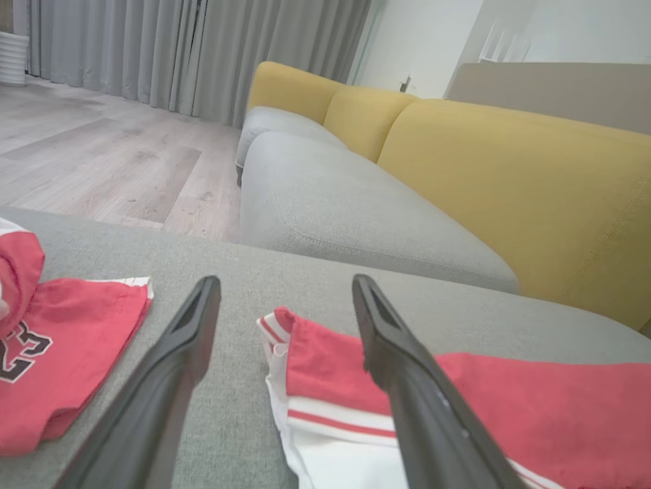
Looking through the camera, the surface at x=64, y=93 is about 246.4 cm away.
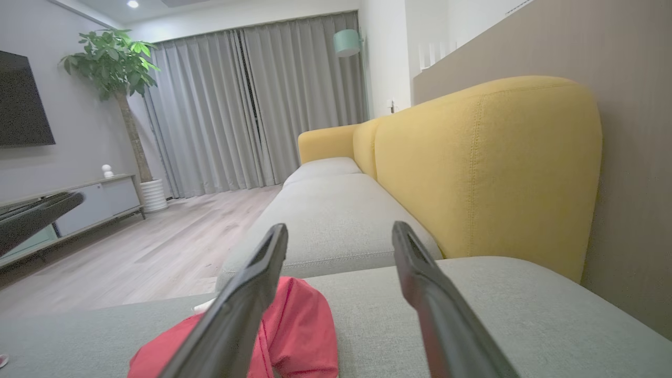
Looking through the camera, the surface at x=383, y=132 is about 131.4 cm away.
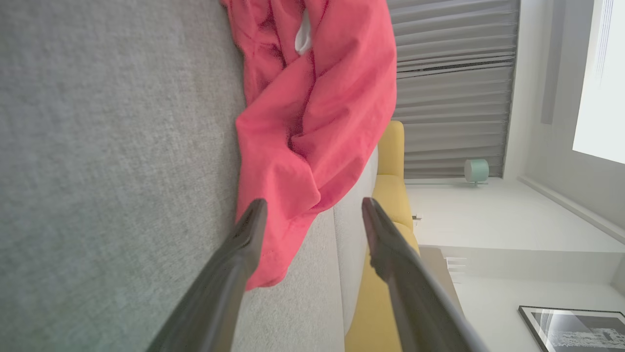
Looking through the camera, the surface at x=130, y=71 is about 8.7 cm away.
